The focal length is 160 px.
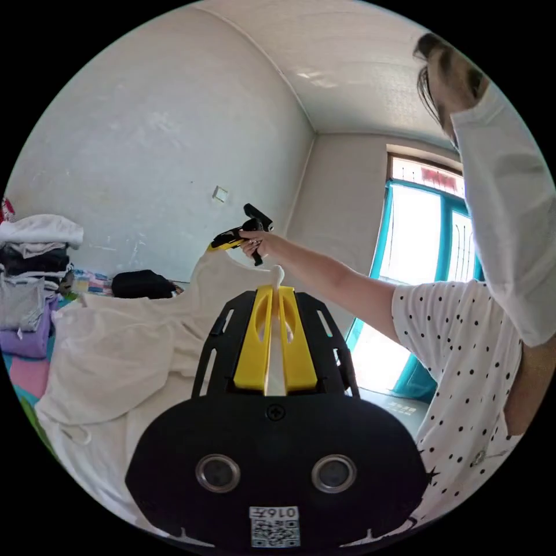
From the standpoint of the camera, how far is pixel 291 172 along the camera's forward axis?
194.2 cm

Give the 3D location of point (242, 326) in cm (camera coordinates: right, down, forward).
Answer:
(-2.1, 2.3, 8.4)

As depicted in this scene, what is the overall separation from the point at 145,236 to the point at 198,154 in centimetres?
77.4

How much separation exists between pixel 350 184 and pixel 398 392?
3.107m

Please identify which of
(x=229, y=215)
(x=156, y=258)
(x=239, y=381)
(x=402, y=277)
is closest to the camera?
(x=239, y=381)

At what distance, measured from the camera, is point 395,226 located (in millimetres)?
1873

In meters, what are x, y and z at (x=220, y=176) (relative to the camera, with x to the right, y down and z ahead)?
(-0.551, -0.968, 1.236)

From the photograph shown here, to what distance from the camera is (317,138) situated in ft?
6.334

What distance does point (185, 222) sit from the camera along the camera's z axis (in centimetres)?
114.7

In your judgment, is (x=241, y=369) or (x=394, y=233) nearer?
(x=241, y=369)

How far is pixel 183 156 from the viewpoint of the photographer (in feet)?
2.943

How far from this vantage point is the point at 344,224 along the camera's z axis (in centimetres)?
200.2

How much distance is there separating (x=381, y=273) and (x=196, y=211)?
90.35 inches

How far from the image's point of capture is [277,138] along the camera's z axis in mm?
1505

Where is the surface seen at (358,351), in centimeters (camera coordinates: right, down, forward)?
(109.8, 96.8, 205.7)

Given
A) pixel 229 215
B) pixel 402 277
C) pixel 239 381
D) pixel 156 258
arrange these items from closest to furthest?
pixel 239 381 < pixel 156 258 < pixel 229 215 < pixel 402 277

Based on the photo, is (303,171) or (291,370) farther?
(303,171)

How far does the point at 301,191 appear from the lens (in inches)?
85.42

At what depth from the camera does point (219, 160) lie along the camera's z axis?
3.779 ft

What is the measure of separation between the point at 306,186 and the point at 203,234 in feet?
5.416

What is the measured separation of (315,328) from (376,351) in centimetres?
246.1

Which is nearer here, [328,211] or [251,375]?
[251,375]

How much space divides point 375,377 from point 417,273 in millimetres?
1601
